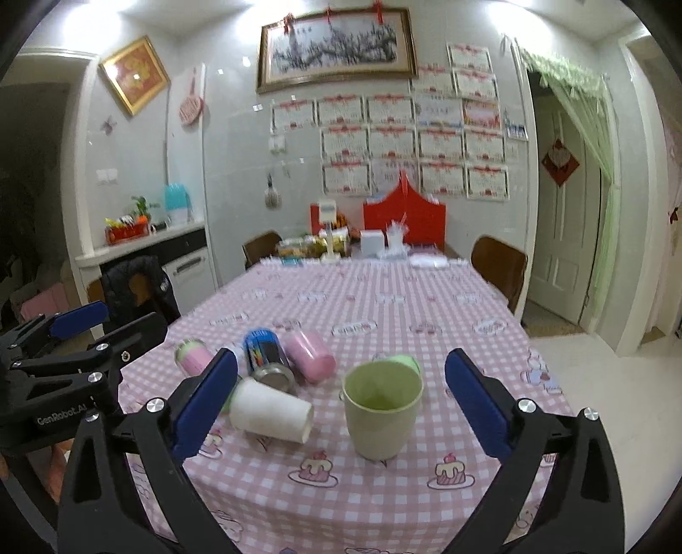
I'd like the distance from the camera to the spot at column 549, row 356.
a. 1334 mm
b. 2925 mm

a

From where the camera is, is the spot at column 304, row 221 the more distant one compared to the spot at column 320, row 284?
a. No
b. Yes

b

Between the spot at column 472, row 316 and the spot at column 237, row 418, how far is it?
a. 1162 mm
b. 780 mm
c. 523 mm

c

